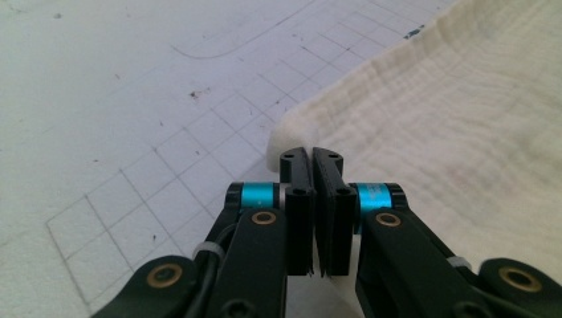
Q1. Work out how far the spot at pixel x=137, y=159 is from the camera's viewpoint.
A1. The spot at pixel x=137, y=159 has a depth from the camera of 15.3 cm.

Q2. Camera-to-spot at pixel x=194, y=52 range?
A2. The z-distance from the camera to the spot at pixel x=194, y=52 is 20.0 cm.

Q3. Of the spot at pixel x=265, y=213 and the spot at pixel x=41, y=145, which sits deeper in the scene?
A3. In this photo, of the spot at pixel x=265, y=213 and the spot at pixel x=41, y=145, the more distant one is the spot at pixel x=41, y=145.

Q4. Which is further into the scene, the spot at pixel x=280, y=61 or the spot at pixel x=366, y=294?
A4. Between the spot at pixel x=280, y=61 and the spot at pixel x=366, y=294, the object deeper in the scene is the spot at pixel x=280, y=61.

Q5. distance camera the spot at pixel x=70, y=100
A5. The spot at pixel x=70, y=100 sits 17.9 cm from the camera.

